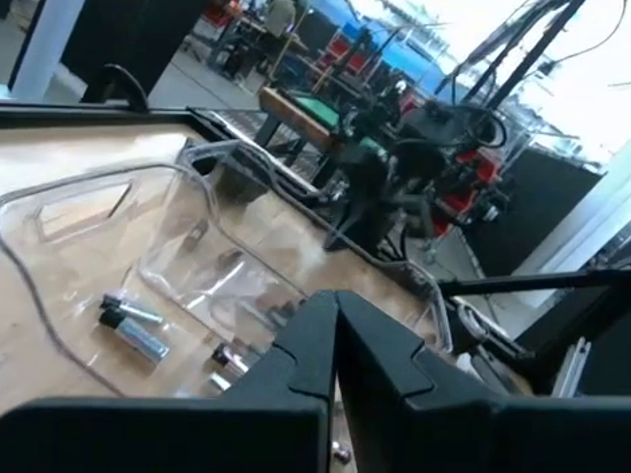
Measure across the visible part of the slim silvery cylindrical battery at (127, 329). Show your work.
Real size ≈ 5.3 cm
Endpoints: (103, 311), (164, 357)
Apparent size = √((164 − 103)² + (357 − 311)²) = 76 px
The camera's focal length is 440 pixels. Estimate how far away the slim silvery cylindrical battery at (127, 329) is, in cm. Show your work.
Depth = focal length × real size ÷ apparent size = 440 × 5.3 ÷ 76 = 30.7 cm
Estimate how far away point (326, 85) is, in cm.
322.8
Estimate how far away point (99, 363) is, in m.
0.273
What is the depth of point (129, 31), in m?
2.953
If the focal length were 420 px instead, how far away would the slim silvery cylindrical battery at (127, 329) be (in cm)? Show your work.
Depth = focal length × real size ÷ apparent size = 420 × 5.3 ÷ 76 = 29.3 cm
